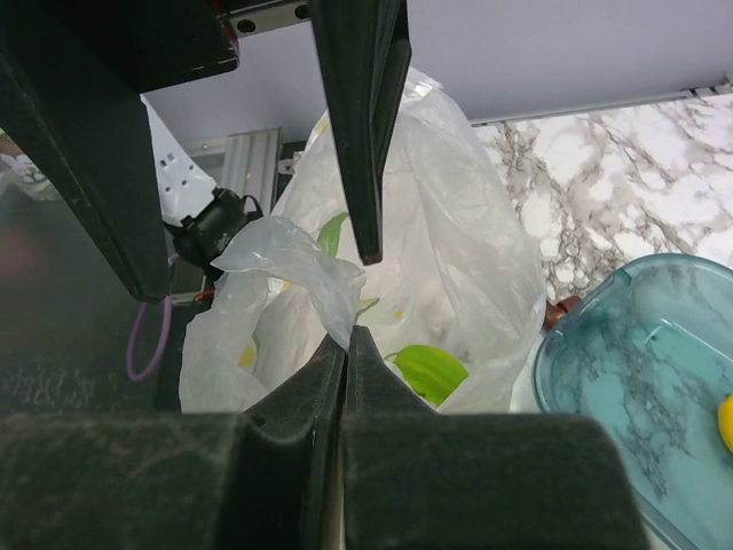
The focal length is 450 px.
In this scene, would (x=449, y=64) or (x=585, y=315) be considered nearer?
(x=585, y=315)

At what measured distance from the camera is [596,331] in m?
0.512

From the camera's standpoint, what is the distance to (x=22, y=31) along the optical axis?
0.337ft

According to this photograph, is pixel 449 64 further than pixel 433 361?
Yes

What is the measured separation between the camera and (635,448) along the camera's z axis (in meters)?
0.441

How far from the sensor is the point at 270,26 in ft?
0.495

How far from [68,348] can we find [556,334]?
0.607 m

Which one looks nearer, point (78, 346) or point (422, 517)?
point (422, 517)

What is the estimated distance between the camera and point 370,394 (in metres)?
0.089

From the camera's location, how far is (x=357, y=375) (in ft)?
0.325

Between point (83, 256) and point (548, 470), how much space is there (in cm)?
79.6

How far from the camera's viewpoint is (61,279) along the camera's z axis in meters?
0.665

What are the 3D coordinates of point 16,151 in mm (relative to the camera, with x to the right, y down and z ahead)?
(-540, -192, 679)

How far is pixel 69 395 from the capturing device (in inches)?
21.95

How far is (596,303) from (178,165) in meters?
0.447

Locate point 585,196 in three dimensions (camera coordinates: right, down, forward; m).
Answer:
(0.298, -0.112, 0.617)

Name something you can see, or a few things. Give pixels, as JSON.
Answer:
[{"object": "thin clear printed plastic bag", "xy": [458, 229]}]

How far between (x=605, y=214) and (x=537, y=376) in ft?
0.993
